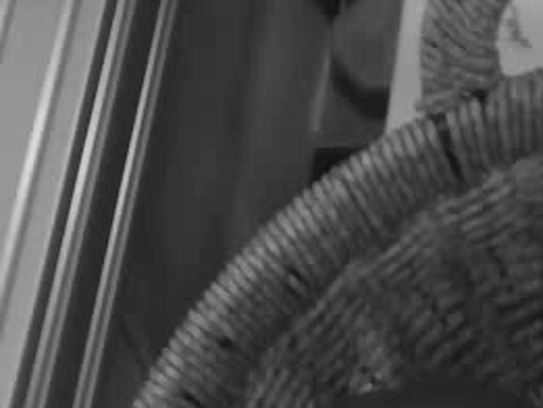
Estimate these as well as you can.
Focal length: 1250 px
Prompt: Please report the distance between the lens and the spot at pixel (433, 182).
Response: 0.287 metres

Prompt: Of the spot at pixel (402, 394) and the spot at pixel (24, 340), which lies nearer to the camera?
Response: The spot at pixel (402, 394)

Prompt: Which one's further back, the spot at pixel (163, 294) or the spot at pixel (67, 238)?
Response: The spot at pixel (163, 294)

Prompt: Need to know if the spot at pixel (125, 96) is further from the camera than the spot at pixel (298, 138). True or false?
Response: False

